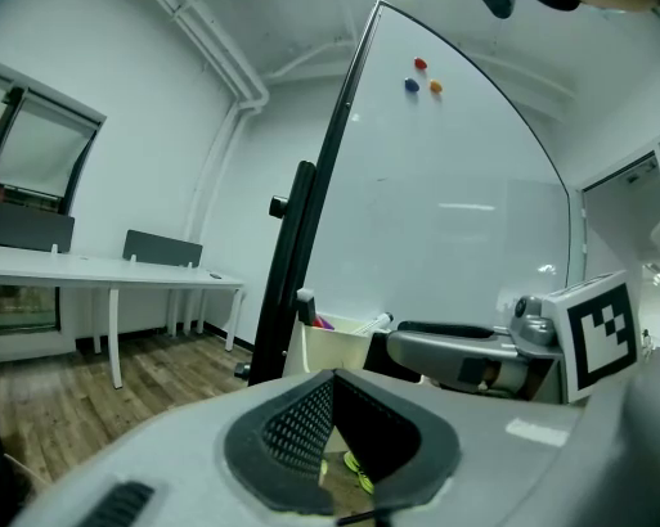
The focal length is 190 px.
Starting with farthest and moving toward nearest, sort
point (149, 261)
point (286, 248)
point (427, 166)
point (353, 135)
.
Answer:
point (149, 261) → point (427, 166) → point (353, 135) → point (286, 248)

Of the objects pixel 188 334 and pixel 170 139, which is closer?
pixel 170 139

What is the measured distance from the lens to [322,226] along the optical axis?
0.228 metres

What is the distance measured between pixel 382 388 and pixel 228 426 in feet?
0.221

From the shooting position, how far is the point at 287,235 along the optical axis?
20.6 centimetres

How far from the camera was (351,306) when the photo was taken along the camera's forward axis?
0.238 m

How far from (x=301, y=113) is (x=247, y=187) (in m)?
1.025

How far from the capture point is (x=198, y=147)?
5.405ft

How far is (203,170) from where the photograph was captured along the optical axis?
1767 mm

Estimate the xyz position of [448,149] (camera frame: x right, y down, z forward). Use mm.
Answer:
(203, -199, 284)

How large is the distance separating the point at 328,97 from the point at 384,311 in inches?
99.60

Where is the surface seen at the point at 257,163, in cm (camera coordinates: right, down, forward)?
(-77.3, -108.9, 192.8)

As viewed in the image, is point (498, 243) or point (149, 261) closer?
point (498, 243)

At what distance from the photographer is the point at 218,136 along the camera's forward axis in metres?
1.790

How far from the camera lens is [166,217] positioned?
5.027ft

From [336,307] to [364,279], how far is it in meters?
0.050

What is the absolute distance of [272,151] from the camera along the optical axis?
1.910 metres

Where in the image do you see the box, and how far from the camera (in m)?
[346,337], 0.184 m
